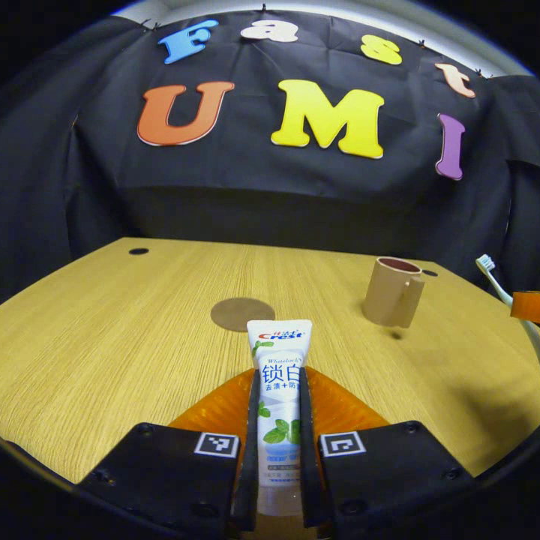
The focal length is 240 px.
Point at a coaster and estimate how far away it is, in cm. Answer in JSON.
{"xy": [235, 310], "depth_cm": 30.7}
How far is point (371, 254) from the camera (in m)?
0.720
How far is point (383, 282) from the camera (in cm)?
29.1
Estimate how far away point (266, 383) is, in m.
0.119
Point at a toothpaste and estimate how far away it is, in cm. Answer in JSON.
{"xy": [279, 338], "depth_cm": 15.3}
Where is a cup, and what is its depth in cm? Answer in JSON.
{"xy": [395, 286], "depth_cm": 28.0}
